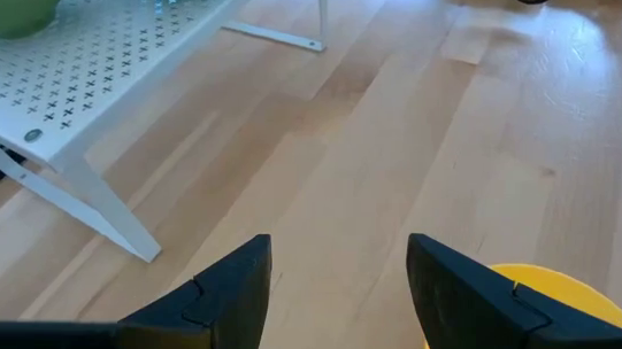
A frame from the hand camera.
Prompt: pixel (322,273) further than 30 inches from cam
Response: no

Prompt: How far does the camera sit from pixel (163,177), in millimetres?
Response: 346 millimetres

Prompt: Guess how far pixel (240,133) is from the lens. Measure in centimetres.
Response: 37.7 centimetres

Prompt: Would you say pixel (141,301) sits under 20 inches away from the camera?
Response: yes

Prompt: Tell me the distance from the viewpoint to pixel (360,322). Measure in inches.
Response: 10.1 inches

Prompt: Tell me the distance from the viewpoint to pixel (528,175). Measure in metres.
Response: 0.328 metres

